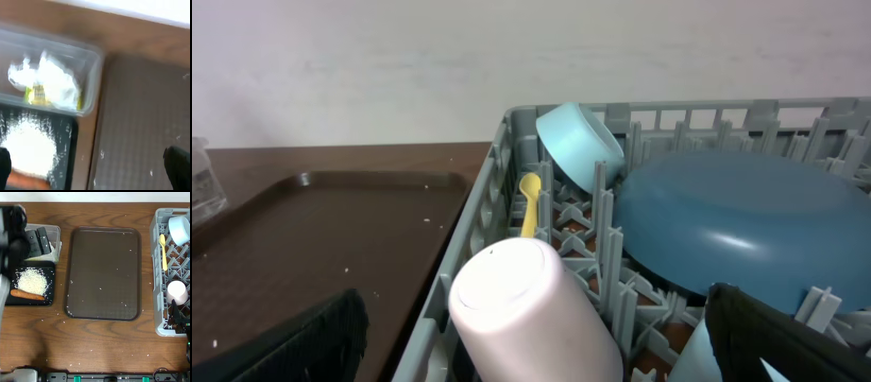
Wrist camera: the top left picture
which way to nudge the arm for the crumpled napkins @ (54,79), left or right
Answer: Left
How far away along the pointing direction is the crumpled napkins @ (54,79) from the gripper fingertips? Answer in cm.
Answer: Approx. 27.4 centimetres
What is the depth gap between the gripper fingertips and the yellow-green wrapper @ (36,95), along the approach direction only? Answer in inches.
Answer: Approx. 10.0 inches
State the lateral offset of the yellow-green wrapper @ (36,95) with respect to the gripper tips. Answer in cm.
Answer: Left by 10.5 centimetres
